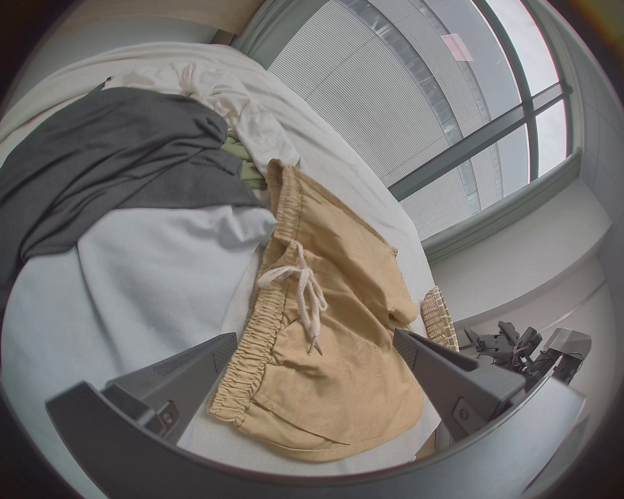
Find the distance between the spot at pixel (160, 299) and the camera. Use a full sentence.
Seen from the camera, the spot at pixel (160, 299) lies at a depth of 0.087 metres.
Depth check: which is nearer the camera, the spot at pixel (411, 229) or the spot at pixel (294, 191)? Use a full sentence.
Between the spot at pixel (294, 191) and the spot at pixel (411, 229), the nearer to the camera turns out to be the spot at pixel (294, 191).
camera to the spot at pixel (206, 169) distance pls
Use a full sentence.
The z-distance from the camera to the spot at pixel (206, 169) is 0.142 metres.
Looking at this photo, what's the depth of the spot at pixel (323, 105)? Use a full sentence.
The spot at pixel (323, 105) sits 0.882 metres from the camera.
